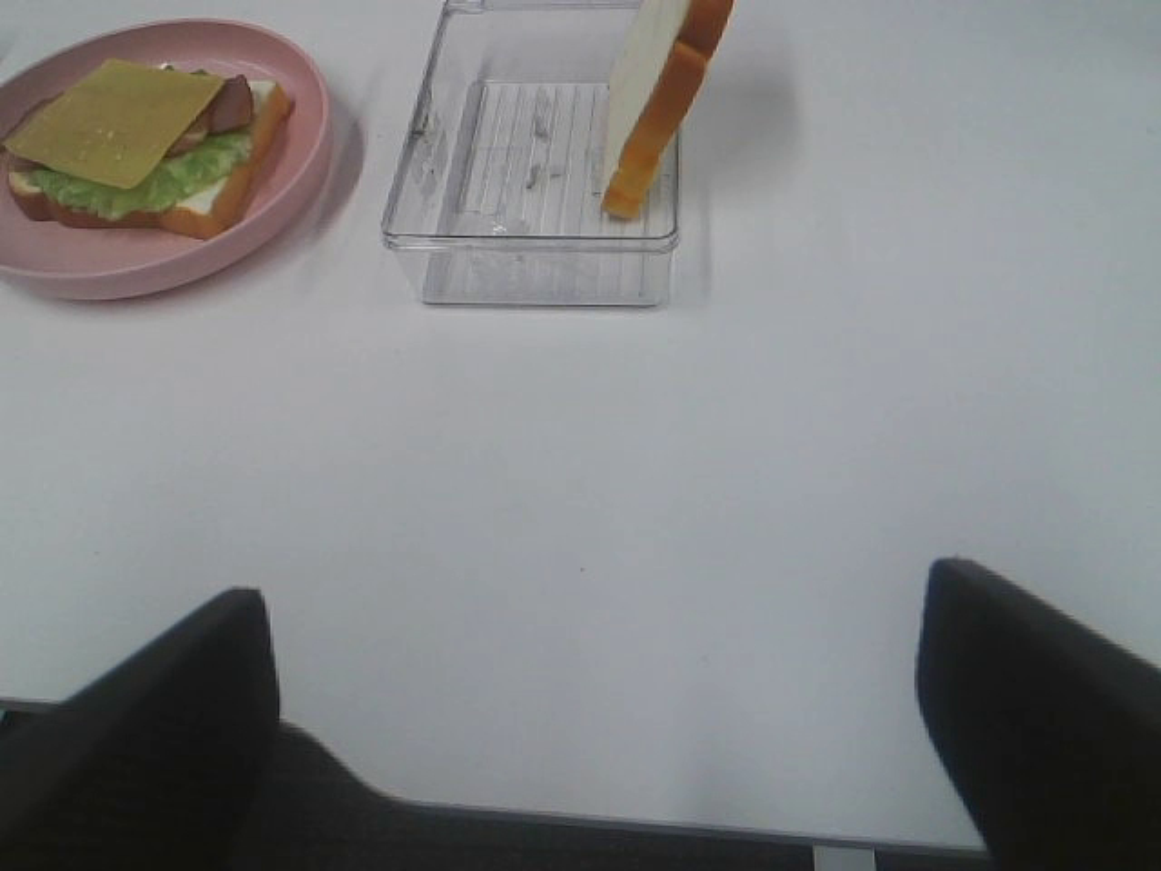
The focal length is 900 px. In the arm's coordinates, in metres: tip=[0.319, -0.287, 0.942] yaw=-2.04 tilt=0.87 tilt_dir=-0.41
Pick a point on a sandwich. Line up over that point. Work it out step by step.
Sandwich: pixel (142, 146)
Spot straight below the gripper: (607, 799)
Error right in the image: about -0.226 m
Error up in the image: about 0.302 m
Image right, in the arm's axes = (cos(yaw), sin(yaw)) = (cos(-2.04), sin(-2.04)) = (-0.452, -0.892)
Image up, in the arm's axes = (-sin(yaw), cos(yaw)) = (0.892, -0.452)
Move = error right * image right + error up * image up = -0.226 * (-0.452, -0.892) + 0.302 * (0.892, -0.452) = (0.372, 0.065) m
Target = tip + move = (0.319, -0.287) + (0.372, 0.065) = (0.691, -0.222) m
Distance to move = sqrt(0.372^2 + 0.065^2) = 0.378 m
Lined up to begin with (within 0.02 m)? 0.378 >= 0.02, so no
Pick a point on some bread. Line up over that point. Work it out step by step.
Bread: pixel (659, 73)
Spot straight below the gripper: (607, 799)
Error right in the image: about 0.028 m
Error up in the image: about 0.279 m
Image right, in the arm's axes = (cos(yaw), sin(yaw)) = (cos(-2.04), sin(-2.04)) = (-0.452, -0.892)
Image up, in the arm's axes = (-sin(yaw), cos(yaw)) = (0.892, -0.452)
Move = error right * image right + error up * image up = 0.028 * (-0.452, -0.892) + 0.279 * (0.892, -0.452) = (0.236, -0.151) m
Target = tip + move = (0.319, -0.287) + (0.236, -0.151) = (0.555, -0.438) m
Distance to move = sqrt(0.236^2 + (-0.151)^2) = 0.280 m
Lined up to begin with (within 0.02 m)? 0.280 >= 0.02, so no
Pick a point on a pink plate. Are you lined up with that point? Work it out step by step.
Pink plate: pixel (75, 264)
Spot straight below the gripper: (607, 799)
Error right in the image: about -0.260 m
Error up in the image: about 0.249 m
Image right, in the arm's axes = (cos(yaw), sin(yaw)) = (cos(-2.04), sin(-2.04)) = (-0.452, -0.892)
Image up, in the arm's axes = (-sin(yaw), cos(yaw)) = (0.892, -0.452)
Move = error right * image right + error up * image up = -0.260 * (-0.452, -0.892) + 0.249 * (0.892, -0.452) = (0.340, 0.119) m
Target = tip + move = (0.319, -0.287) + (0.340, 0.119) = (0.659, -0.168) m
Distance to move = sqrt(0.340^2 + 0.119^2) = 0.360 m
Lined up (within 0.02 m)? 0.360 >= 0.02, so no
